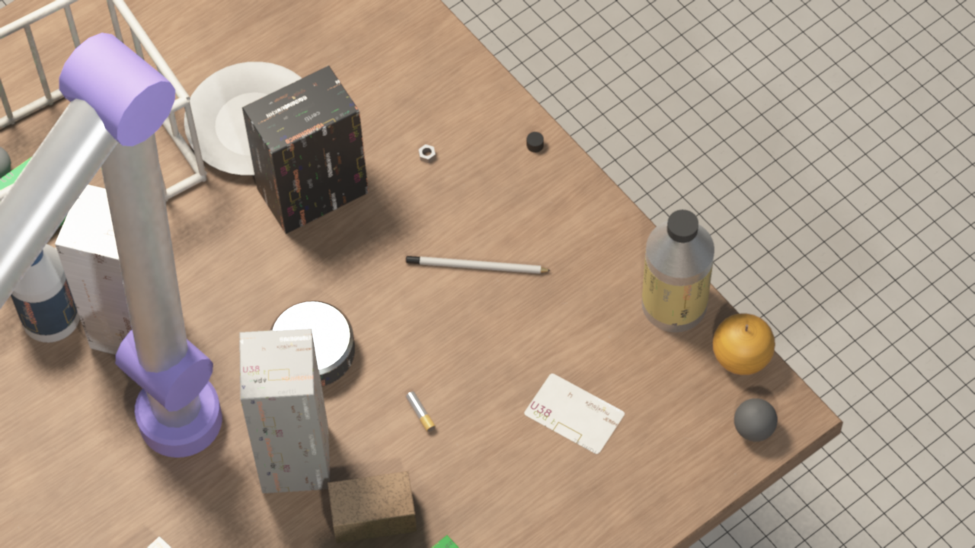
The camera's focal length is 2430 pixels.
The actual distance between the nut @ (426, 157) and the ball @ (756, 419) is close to 0.46 m.
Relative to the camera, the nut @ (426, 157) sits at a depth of 2.56 m.
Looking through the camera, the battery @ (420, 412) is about 2.41 m away.
